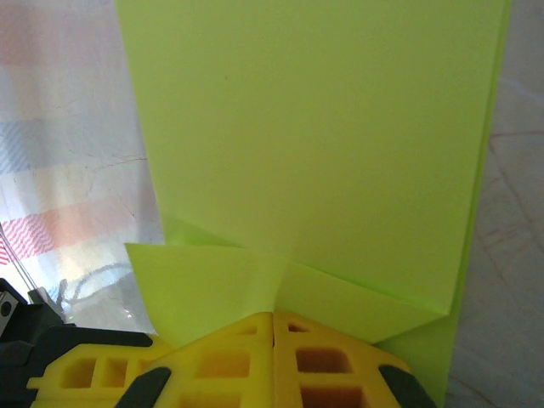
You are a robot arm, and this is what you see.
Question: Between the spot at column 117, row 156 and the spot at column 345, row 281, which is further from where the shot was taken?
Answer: The spot at column 117, row 156.

